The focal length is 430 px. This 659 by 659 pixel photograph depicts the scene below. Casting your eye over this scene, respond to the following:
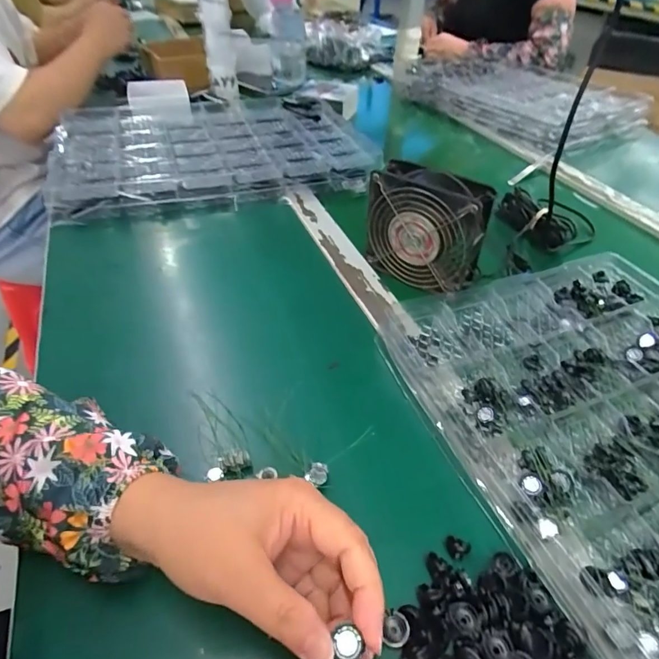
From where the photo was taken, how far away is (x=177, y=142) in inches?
26.57

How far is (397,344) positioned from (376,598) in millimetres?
231

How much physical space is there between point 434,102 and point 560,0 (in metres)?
0.574

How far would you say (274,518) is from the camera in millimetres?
201

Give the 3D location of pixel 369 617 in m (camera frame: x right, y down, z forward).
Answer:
(0.017, 0.124, 0.183)

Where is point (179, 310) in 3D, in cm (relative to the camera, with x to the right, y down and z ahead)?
(-22.7, -2.9, 65.0)

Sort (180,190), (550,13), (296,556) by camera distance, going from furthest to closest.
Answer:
(550,13)
(180,190)
(296,556)

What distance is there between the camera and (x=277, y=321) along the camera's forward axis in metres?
0.667

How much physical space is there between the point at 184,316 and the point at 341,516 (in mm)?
517

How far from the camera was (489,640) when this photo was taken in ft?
0.761

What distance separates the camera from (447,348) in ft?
1.251

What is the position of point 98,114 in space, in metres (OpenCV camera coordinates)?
(-0.406, -0.378, 0.763)

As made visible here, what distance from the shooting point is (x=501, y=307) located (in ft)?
1.404

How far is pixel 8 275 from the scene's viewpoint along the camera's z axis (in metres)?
0.979

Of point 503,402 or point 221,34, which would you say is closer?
point 503,402

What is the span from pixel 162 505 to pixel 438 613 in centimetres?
16.4

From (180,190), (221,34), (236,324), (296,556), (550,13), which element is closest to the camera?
(296,556)

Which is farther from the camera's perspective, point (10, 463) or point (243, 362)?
point (243, 362)

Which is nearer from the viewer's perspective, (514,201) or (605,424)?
(605,424)

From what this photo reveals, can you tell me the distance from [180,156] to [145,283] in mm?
208

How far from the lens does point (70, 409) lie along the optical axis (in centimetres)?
27.2

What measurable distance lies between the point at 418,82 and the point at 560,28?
1.594 feet

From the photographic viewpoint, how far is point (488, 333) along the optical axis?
401 millimetres
